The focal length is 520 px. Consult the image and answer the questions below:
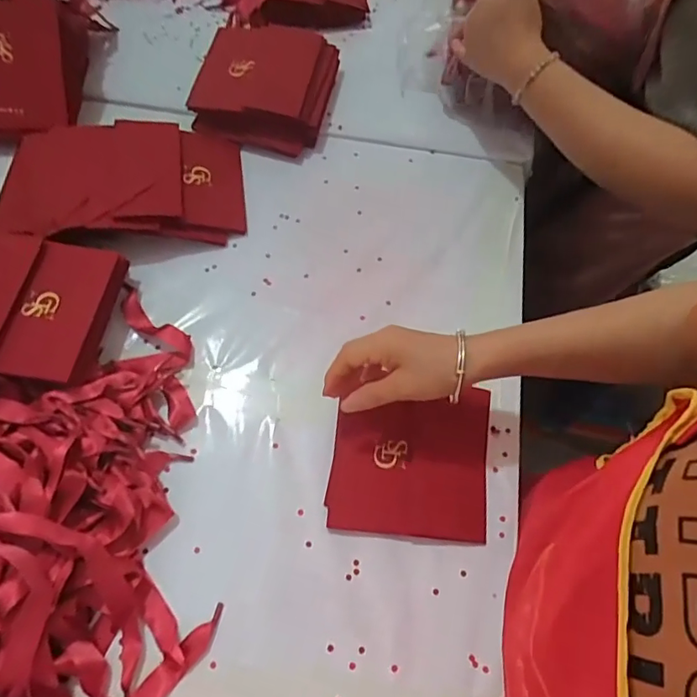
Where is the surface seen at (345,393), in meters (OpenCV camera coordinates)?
(-0.002, 0.037, 0.424)

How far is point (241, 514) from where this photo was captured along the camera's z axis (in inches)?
18.01

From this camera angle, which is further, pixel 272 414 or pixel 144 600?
pixel 272 414

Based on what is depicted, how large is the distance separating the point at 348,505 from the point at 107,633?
0.219 meters

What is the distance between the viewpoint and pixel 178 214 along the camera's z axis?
21.08 inches

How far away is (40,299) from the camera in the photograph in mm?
484

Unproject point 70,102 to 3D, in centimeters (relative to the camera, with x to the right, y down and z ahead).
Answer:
(-32.4, -28.6, 59.9)

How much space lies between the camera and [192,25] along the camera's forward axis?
73.2cm

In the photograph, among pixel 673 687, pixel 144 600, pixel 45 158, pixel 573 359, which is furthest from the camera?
pixel 45 158

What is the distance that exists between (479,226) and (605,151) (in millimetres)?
153

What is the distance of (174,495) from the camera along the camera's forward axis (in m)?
0.462

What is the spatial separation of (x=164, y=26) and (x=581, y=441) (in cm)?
124.5

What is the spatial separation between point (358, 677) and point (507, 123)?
62.1 cm

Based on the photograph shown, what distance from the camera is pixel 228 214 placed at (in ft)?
1.898

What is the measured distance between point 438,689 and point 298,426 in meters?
0.243

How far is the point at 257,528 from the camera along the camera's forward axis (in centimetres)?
45.3

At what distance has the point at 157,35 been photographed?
72.6cm

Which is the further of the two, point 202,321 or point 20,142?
point 20,142

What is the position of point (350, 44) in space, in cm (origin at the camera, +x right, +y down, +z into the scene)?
(0.3, -43.4, 73.6)

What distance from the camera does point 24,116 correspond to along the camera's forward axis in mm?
600

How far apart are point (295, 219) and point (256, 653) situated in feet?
1.423

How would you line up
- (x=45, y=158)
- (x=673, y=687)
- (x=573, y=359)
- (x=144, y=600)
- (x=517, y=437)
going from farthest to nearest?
(x=45, y=158) → (x=517, y=437) → (x=144, y=600) → (x=573, y=359) → (x=673, y=687)

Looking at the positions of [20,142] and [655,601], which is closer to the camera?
[655,601]
